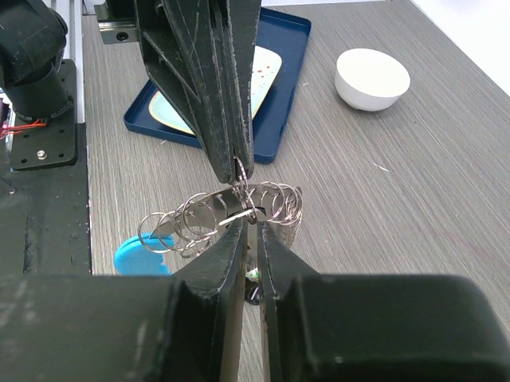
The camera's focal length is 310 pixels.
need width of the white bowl 11.0cm
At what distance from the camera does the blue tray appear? 57.8cm
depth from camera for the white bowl 49.0cm
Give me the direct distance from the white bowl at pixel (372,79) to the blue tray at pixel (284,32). 19.9cm
